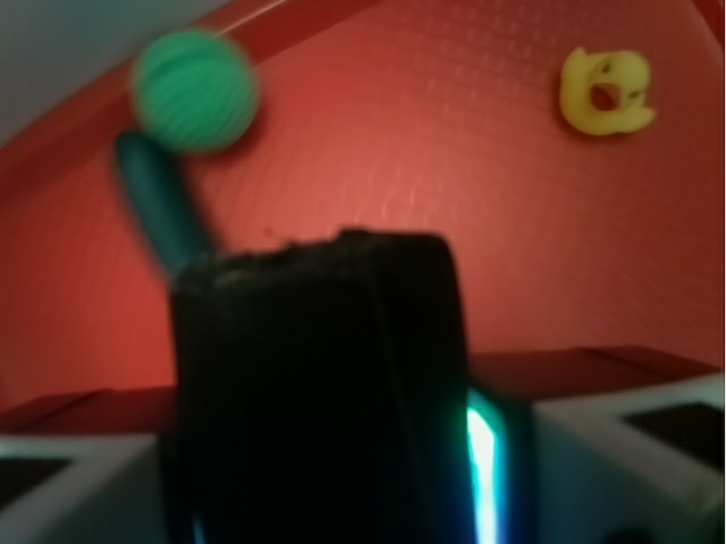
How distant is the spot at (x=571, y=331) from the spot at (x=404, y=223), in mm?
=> 81
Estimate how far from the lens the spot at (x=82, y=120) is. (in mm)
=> 157
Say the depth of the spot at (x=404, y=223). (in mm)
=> 149
